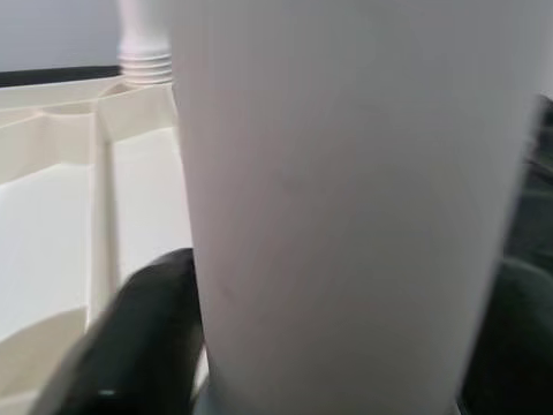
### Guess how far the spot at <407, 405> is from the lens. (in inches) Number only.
2.3

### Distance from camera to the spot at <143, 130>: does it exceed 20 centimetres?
yes

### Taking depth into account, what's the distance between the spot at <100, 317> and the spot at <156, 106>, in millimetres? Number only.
296

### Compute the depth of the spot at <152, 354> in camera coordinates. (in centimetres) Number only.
6.1

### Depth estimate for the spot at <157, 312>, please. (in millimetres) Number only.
67

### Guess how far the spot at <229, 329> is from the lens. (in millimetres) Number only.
59

